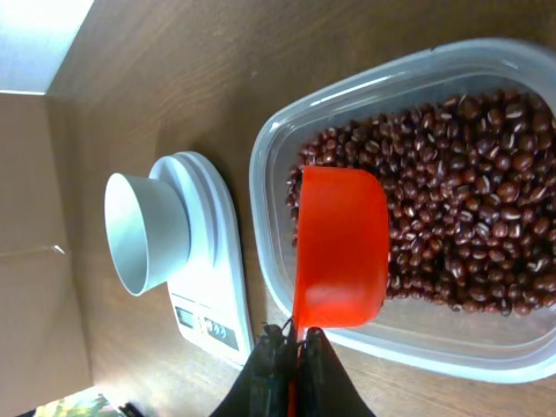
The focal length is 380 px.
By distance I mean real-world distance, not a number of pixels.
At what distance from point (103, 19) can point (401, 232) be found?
62.9 cm

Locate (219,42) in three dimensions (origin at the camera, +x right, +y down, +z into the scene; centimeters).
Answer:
(-5.5, -15.8, 36.0)

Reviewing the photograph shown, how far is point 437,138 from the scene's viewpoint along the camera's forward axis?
155mm

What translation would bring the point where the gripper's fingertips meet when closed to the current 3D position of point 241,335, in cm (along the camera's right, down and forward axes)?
(-4.0, 8.7, 26.7)

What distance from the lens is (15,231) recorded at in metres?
0.997

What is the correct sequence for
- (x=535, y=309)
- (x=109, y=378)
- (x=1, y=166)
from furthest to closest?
1. (x=1, y=166)
2. (x=109, y=378)
3. (x=535, y=309)

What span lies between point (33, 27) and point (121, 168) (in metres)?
0.328

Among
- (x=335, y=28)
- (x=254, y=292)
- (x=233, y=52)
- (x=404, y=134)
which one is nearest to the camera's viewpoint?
(x=404, y=134)

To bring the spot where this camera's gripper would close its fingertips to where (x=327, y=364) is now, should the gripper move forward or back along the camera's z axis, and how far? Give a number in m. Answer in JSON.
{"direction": "back", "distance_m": 0.022}

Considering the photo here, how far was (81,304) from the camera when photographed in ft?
3.398

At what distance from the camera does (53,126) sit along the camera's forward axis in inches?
39.81

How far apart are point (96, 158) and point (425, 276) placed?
28.22 inches

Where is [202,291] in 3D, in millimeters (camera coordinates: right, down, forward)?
(-79, 87, 399)

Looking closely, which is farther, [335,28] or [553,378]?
[335,28]

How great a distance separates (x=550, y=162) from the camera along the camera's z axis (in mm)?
131

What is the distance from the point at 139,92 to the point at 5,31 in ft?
1.268

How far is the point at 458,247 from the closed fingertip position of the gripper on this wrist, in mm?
96

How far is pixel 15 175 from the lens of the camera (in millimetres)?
1003

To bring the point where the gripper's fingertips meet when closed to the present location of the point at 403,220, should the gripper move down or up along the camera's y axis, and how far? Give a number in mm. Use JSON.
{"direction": "up", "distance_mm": 29}

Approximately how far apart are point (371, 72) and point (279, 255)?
11.2cm

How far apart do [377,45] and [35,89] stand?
1072 millimetres

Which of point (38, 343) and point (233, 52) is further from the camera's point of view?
point (38, 343)

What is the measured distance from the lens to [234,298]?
0.357 metres

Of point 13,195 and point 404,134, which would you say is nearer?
point 404,134

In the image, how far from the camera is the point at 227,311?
14.38 inches

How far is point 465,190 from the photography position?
5.96 inches

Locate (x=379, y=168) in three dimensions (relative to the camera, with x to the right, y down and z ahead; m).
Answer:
(0.049, -0.019, 0.178)
